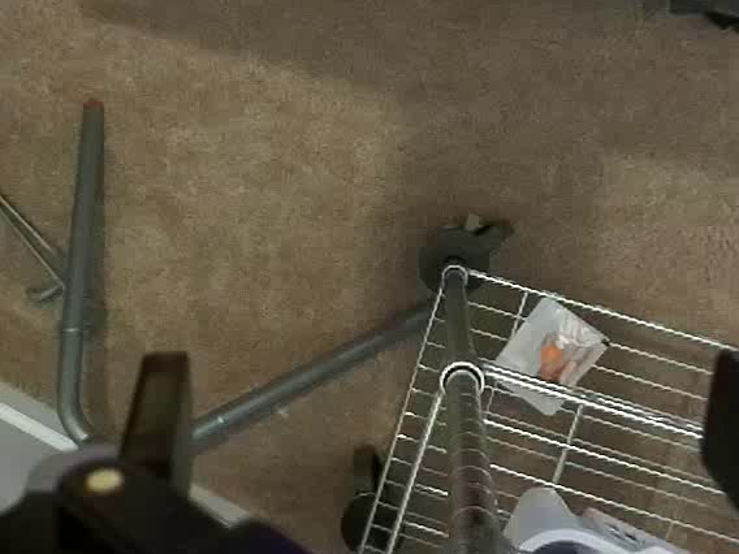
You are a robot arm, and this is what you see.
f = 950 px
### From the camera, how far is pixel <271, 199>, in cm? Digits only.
134.5

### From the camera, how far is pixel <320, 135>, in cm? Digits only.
132.7

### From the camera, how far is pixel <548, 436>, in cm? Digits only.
133.8

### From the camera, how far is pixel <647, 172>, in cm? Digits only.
130.1

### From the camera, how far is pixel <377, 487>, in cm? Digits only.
133.2

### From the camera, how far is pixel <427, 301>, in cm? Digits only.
133.8

